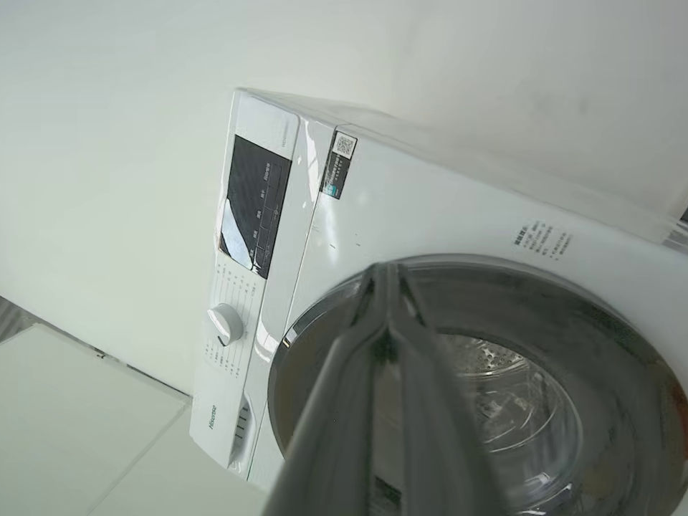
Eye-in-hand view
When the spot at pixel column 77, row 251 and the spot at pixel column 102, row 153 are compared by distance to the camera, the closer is the spot at pixel column 102, row 153.
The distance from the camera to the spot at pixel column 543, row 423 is 0.46 meters.
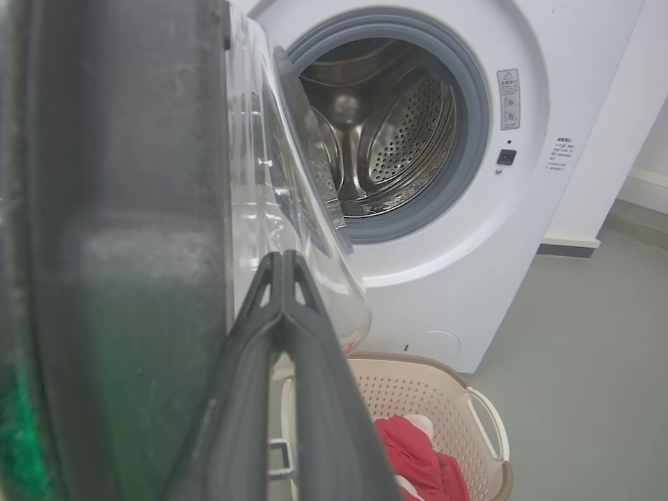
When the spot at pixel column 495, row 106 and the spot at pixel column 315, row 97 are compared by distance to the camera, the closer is the spot at pixel column 495, row 106.
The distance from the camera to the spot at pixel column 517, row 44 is 0.45 meters.
